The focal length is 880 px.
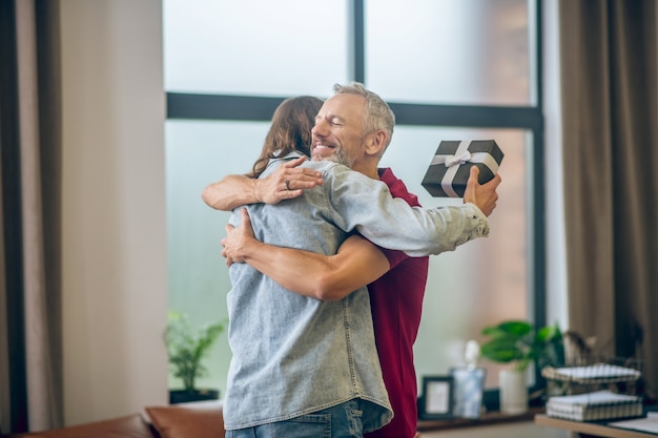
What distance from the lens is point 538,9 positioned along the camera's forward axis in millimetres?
4410

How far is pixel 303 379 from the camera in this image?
63.4 inches

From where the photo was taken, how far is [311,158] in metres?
1.84

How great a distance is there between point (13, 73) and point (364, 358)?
215cm

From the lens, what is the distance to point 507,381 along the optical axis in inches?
161

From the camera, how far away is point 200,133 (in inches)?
147

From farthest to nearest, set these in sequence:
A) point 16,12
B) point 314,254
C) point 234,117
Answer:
point 234,117, point 16,12, point 314,254

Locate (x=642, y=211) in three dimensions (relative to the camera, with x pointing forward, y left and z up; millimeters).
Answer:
(4391, -1568, 37)

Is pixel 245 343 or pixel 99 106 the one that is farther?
pixel 99 106

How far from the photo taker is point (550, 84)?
173 inches

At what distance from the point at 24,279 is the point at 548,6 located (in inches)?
111

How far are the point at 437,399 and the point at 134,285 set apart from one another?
1.47 metres

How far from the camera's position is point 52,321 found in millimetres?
3271

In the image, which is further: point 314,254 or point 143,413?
point 143,413

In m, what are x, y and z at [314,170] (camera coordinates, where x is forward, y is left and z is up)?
(1.70, 0.03, 0.09)

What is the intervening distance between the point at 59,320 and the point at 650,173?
114 inches

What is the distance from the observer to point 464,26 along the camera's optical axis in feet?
14.0

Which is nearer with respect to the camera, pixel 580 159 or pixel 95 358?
pixel 95 358

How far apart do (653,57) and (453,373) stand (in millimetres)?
1858

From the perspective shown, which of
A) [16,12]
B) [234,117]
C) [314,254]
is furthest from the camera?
[234,117]

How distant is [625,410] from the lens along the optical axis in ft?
10.7

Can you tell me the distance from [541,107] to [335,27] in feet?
3.82

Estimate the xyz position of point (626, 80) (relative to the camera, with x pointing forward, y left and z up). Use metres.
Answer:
(4.33, -1.47, 0.68)
